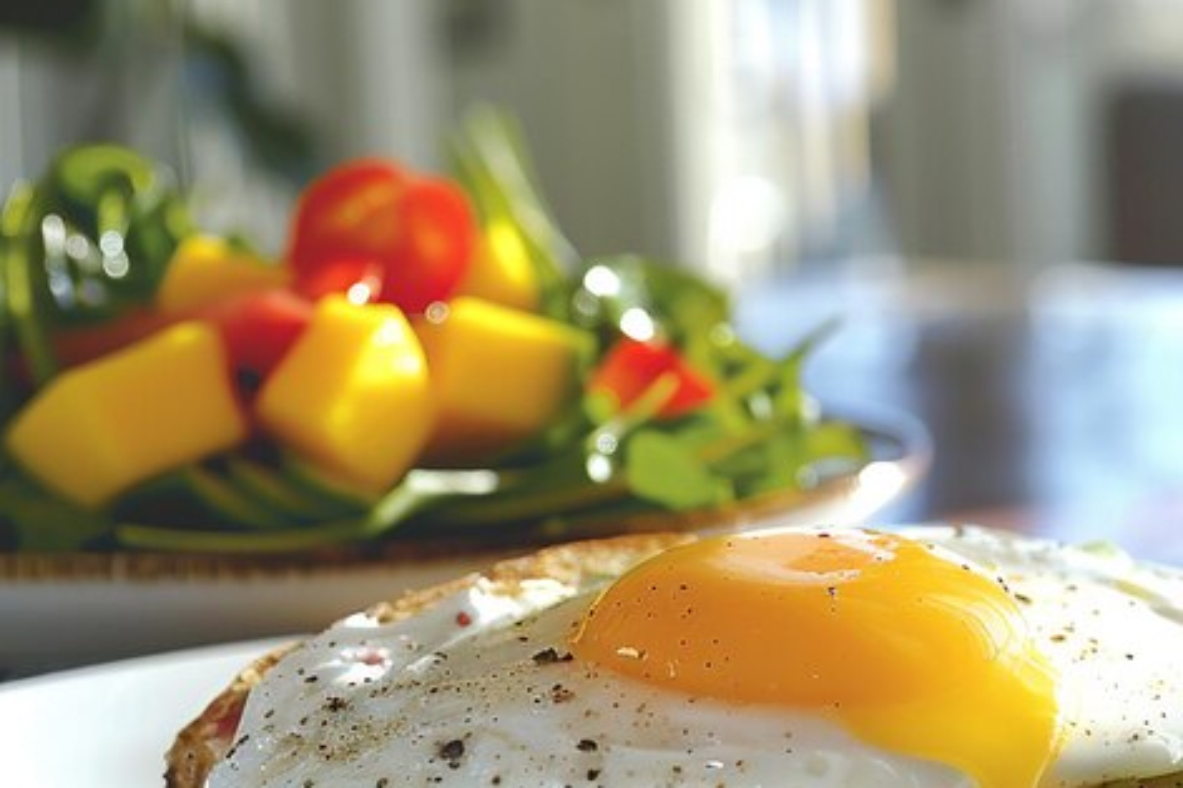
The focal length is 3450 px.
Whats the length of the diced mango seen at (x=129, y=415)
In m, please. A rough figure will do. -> 0.04 m
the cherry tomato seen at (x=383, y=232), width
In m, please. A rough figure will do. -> 0.03 m
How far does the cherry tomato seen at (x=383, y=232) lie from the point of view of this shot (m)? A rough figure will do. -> 0.60 m
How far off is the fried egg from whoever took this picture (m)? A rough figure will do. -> 0.36 m
